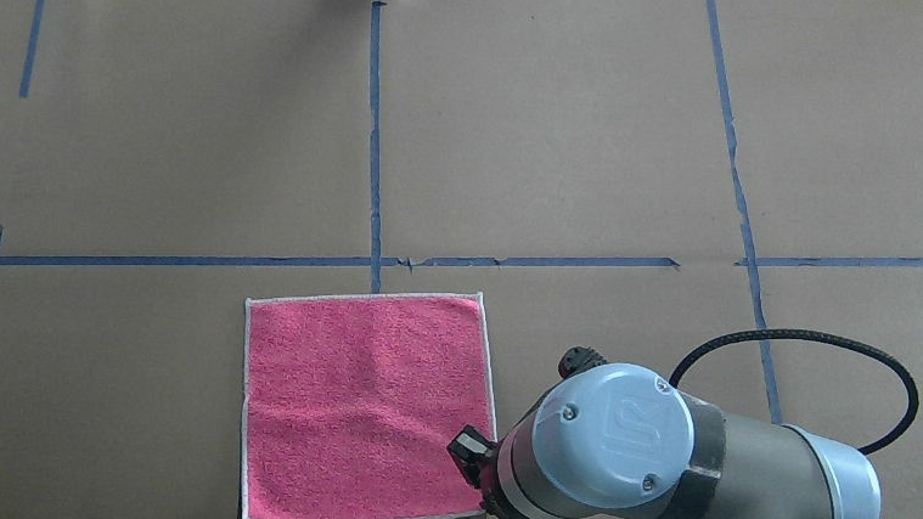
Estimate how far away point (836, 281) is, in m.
0.892
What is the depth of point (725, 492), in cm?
46.7
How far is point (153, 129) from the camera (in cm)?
95.4
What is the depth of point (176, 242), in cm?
90.0
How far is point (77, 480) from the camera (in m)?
0.812
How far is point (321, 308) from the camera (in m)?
0.874
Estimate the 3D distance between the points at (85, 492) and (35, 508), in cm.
4.6
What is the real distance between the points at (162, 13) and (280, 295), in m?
0.407
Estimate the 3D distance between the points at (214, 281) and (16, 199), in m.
0.242
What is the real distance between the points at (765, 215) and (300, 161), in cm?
51.0
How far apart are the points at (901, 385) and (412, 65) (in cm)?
62.5
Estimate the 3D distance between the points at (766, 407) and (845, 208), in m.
0.258
